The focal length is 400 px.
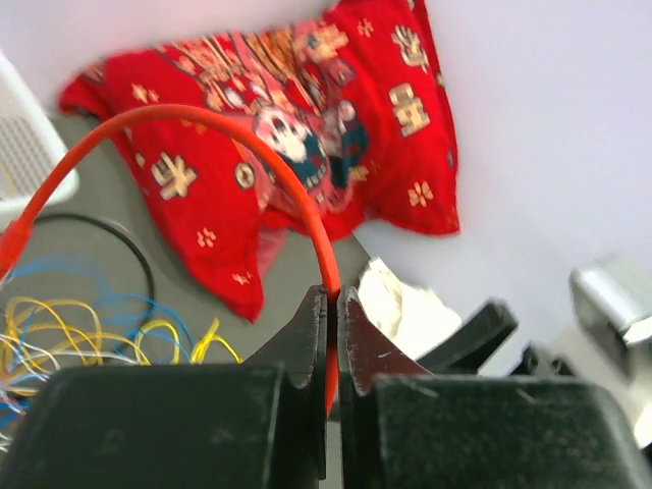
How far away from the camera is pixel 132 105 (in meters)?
0.566

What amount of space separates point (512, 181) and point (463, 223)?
12.0cm

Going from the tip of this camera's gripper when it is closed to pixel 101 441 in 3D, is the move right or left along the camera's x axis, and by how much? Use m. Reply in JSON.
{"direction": "left", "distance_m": 0.019}

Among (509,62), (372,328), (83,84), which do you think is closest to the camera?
(372,328)

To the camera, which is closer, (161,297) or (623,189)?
(161,297)

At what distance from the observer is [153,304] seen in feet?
1.684

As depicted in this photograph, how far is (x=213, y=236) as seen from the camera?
553 mm

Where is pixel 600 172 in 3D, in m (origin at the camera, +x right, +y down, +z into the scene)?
(0.418, -0.113, 0.612)

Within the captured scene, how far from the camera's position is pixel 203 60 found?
60.4 centimetres

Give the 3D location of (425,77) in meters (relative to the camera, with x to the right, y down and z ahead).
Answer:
(0.160, -0.284, 0.672)

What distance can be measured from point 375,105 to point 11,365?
58.4cm

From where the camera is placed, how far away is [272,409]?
35 millimetres

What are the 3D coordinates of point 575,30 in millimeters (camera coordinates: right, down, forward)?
(361, -318, 582)

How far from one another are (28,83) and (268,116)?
1.126 feet

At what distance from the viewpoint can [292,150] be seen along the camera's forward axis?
2.051 feet

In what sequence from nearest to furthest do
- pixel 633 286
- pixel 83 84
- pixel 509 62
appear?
pixel 633 286 < pixel 83 84 < pixel 509 62

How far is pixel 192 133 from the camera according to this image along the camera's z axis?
0.551 meters

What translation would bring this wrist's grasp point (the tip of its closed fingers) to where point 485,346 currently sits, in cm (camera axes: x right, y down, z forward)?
(8.4, 3.7, 7.0)

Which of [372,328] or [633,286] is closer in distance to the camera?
[372,328]

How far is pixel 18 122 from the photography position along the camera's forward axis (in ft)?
1.500

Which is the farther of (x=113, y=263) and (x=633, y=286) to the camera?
(x=113, y=263)

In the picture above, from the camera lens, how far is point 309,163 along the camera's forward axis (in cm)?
65.8

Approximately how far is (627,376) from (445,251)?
0.647 meters

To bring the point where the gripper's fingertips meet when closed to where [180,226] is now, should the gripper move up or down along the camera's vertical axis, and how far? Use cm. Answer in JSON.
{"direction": "up", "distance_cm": 4.4}

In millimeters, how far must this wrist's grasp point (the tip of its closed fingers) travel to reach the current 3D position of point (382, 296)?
591

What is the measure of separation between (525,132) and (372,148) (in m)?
0.256

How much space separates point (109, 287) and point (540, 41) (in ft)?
2.356
